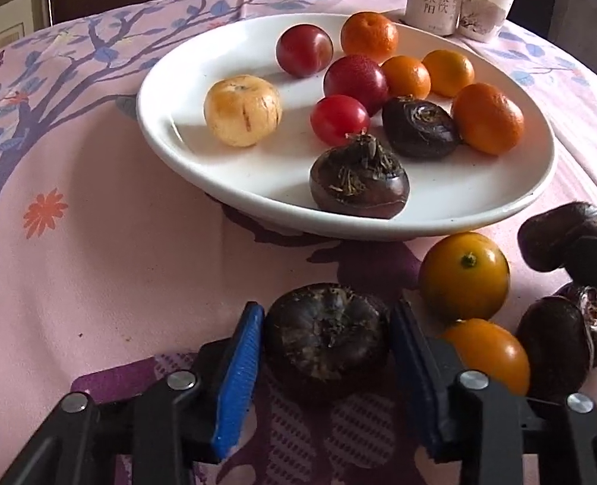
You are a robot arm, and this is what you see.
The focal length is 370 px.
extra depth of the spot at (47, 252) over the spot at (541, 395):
5.6 centimeters.
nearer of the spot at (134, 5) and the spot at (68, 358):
The spot at (68, 358).
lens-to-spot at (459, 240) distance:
12.4 centimeters.
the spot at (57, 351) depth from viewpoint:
12.4 centimeters.
